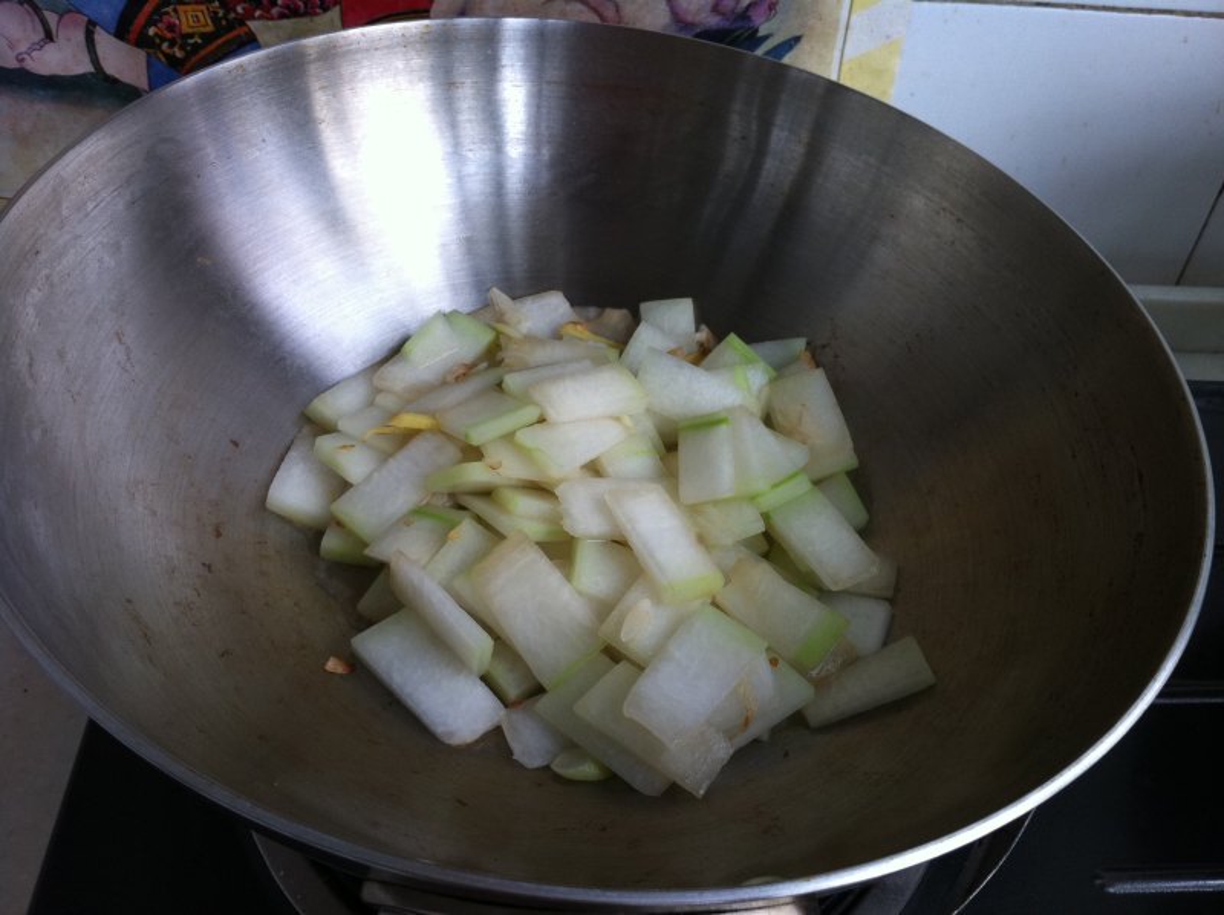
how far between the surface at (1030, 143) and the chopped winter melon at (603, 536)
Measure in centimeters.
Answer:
23.1
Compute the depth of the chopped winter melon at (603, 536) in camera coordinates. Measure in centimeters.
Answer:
49.1
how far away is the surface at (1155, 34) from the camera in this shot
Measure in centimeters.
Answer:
56.2
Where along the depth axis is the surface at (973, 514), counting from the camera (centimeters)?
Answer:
49.3
